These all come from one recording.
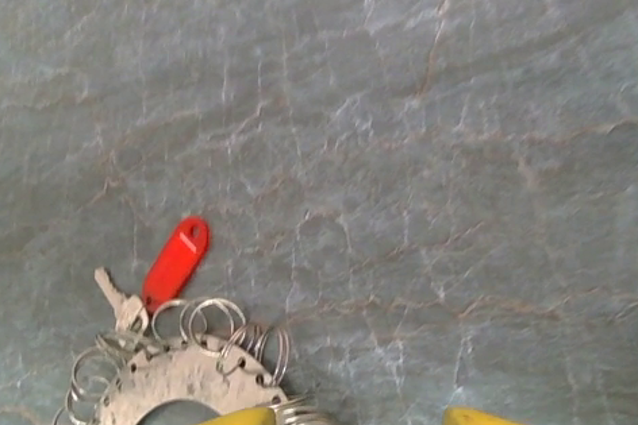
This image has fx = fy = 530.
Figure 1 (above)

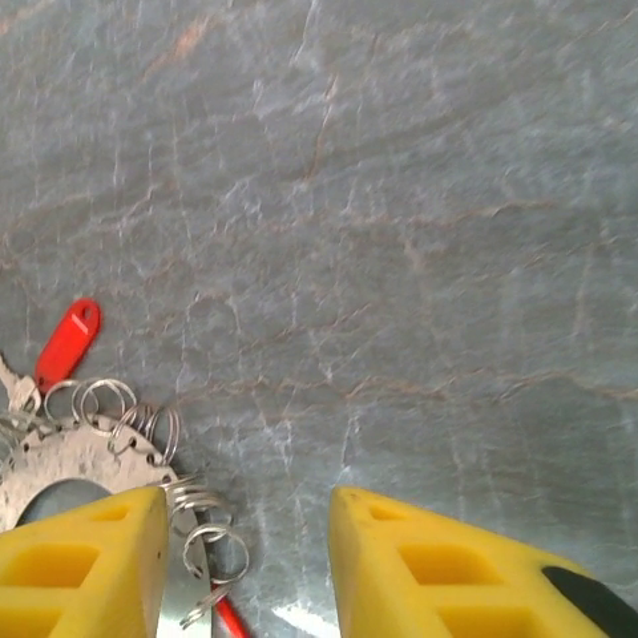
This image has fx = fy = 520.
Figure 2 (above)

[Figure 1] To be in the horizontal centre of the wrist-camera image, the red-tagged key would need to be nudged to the right.
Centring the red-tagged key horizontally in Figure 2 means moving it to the right.
